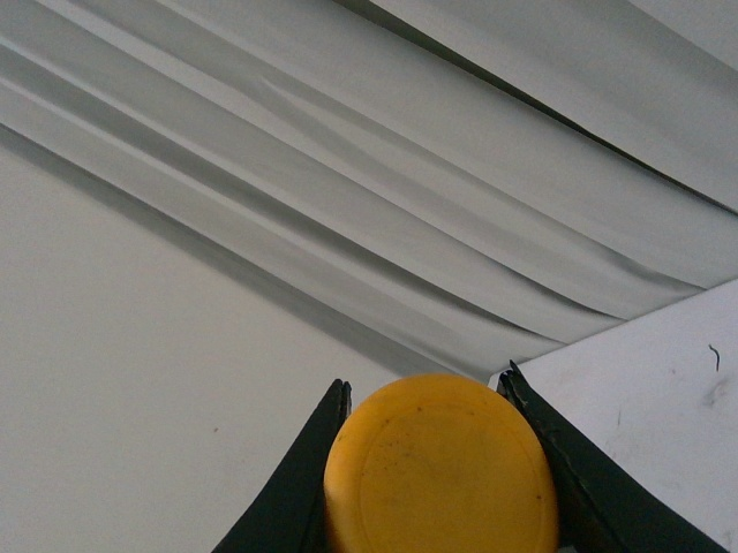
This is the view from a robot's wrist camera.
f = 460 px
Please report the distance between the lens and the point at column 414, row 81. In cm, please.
Approximately 39.6 centimeters.
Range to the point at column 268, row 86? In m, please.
0.473 meters or so.
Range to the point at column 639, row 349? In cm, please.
It's roughly 53.9 centimeters from the lens.
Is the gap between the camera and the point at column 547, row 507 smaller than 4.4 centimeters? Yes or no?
no
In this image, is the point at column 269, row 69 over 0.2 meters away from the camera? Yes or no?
yes
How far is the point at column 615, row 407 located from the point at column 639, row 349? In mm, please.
74 millimeters
